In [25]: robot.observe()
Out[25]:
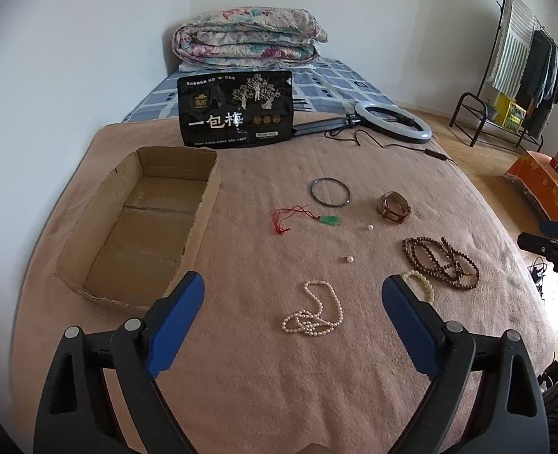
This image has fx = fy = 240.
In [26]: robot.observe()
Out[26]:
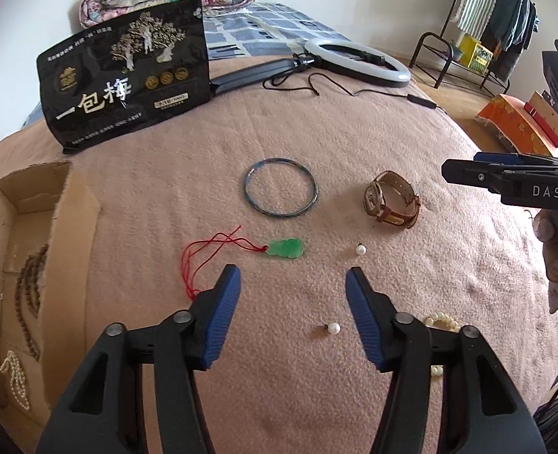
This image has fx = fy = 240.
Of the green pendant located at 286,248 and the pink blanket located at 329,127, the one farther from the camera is the pink blanket.
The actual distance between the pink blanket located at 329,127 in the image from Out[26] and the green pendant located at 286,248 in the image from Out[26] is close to 17.7 cm.
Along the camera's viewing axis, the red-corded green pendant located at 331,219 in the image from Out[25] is 35.9 cm out.
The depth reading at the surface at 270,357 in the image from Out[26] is 15.0 cm.
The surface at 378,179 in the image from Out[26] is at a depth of 22.6 cm.
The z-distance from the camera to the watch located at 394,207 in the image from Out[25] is 37.9 cm.
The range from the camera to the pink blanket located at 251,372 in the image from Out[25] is 21.8 cm.
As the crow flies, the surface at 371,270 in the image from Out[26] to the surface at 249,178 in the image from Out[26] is 13.9 cm.
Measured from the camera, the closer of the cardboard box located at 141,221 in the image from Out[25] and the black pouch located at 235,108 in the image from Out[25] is the cardboard box.
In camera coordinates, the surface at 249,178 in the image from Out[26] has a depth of 22.7 cm.
